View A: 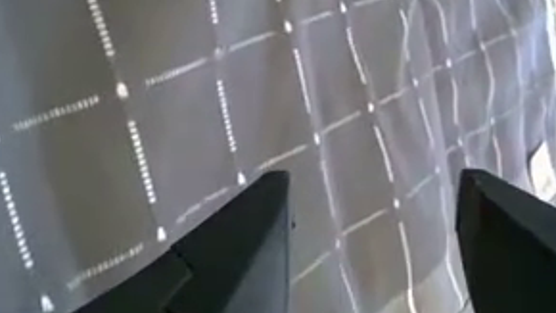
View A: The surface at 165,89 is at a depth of 15.2cm.
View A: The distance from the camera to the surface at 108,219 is 14.1cm.
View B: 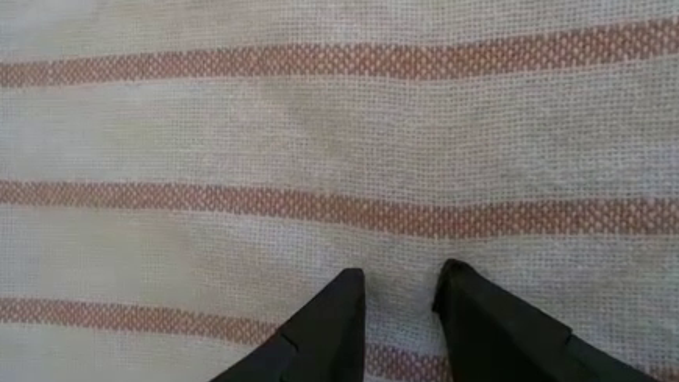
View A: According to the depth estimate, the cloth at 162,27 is 15.0cm from the camera.
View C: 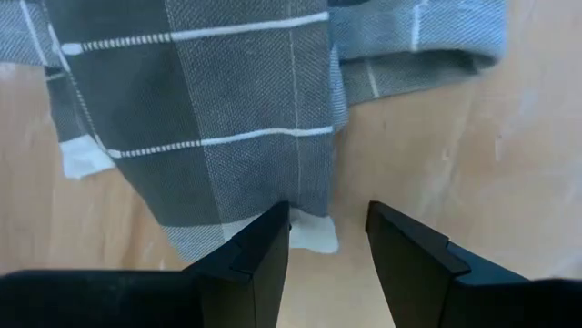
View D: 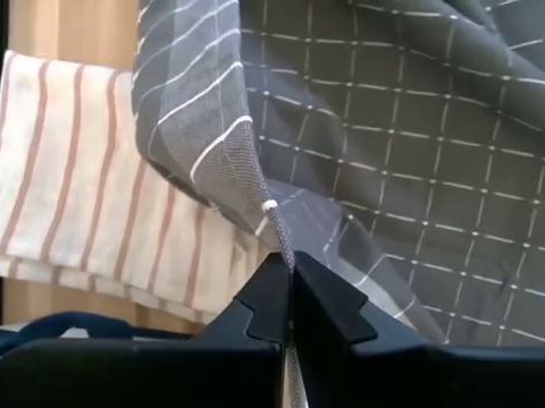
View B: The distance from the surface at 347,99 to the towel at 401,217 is 2.9cm.
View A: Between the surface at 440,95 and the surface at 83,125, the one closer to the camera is the surface at 83,125.
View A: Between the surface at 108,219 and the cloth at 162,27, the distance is 4.7cm.
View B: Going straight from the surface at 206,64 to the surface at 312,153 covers 3.4cm.
